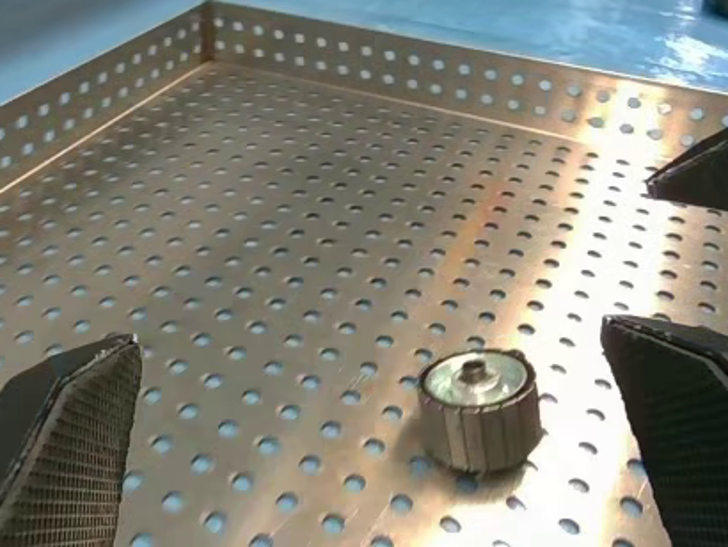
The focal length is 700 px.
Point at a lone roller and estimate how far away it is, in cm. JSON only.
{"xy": [480, 409], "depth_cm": 19.9}
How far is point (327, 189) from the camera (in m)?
0.35
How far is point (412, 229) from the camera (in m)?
0.32
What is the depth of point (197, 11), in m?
0.47
